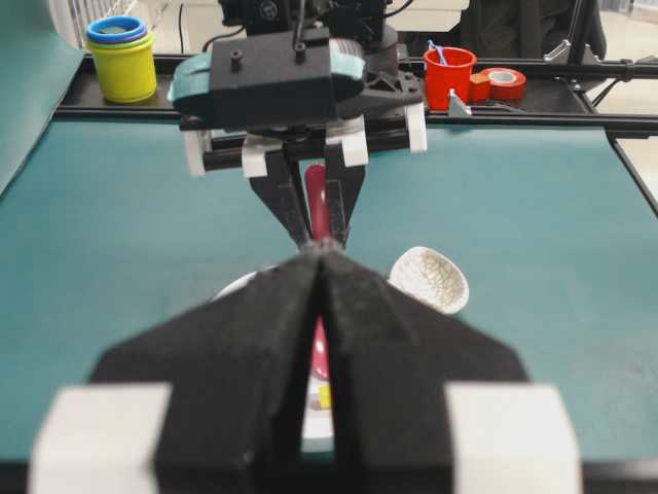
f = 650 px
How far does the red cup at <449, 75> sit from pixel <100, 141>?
approx. 412 millimetres

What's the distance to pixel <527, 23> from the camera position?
approx. 1449 millimetres

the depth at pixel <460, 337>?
approx. 71 millimetres

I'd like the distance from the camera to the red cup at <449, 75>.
approx. 781 millimetres

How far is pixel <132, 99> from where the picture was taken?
approx. 792 millimetres

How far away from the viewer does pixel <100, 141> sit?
approx. 719 millimetres

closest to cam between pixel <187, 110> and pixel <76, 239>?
pixel <187, 110>

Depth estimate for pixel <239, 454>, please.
approx. 54 millimetres

